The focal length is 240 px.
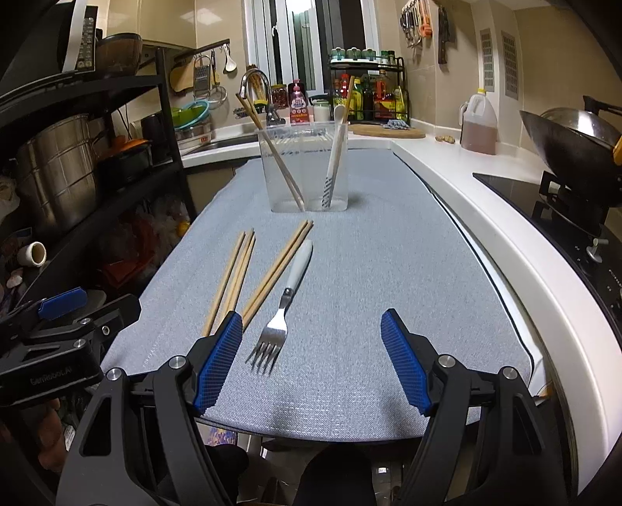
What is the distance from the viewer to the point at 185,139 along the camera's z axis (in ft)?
3.579

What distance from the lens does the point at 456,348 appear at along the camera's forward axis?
0.182 m

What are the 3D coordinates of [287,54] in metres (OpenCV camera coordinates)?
(-0.138, -1.206, 1.058)

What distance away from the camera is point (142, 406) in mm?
62

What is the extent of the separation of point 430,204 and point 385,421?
390mm

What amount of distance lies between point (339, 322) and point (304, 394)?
0.266ft

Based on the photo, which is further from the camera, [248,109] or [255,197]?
[255,197]

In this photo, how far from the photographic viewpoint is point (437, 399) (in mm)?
60

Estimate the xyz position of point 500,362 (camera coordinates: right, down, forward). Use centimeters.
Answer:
(18.1, 10.2, 15.6)

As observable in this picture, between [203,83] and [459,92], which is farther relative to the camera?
[203,83]

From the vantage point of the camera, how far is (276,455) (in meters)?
0.630

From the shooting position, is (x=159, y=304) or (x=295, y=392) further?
(x=159, y=304)

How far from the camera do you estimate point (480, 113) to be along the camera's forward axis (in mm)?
565

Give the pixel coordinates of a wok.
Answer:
(572,136)

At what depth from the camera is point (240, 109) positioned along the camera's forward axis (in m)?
1.052

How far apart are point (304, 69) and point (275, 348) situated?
1.501m

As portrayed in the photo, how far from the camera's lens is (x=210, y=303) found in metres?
0.256

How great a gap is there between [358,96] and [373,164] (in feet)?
2.243
